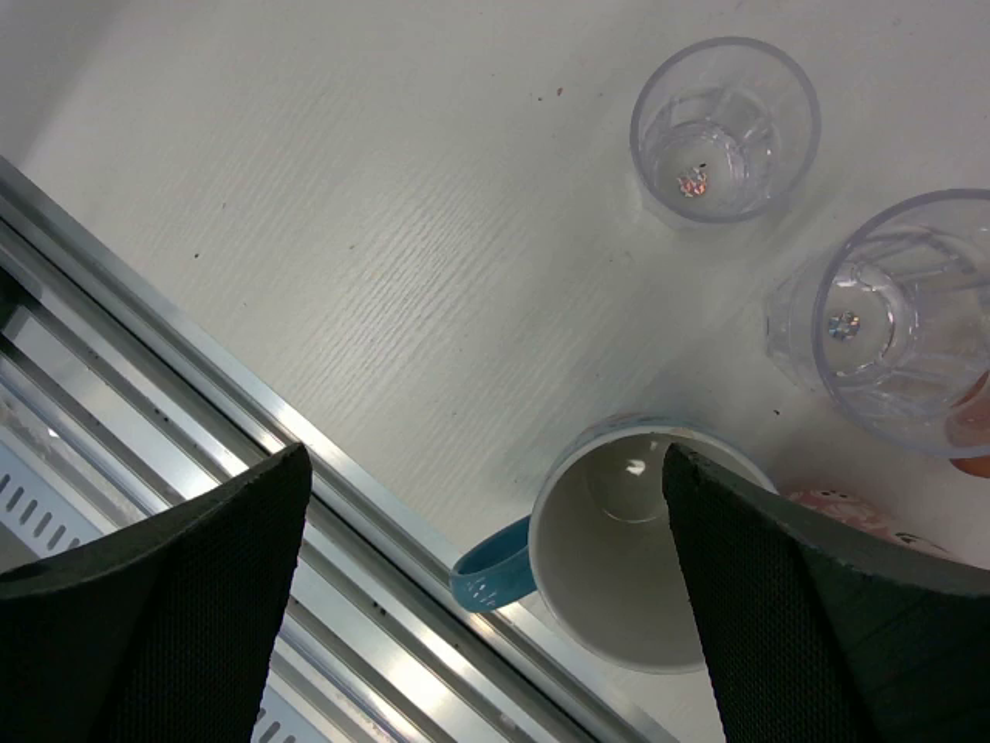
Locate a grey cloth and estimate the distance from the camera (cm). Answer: Not in frame
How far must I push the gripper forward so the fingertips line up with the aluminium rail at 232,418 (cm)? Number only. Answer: 11.5
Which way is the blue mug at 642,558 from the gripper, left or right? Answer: right
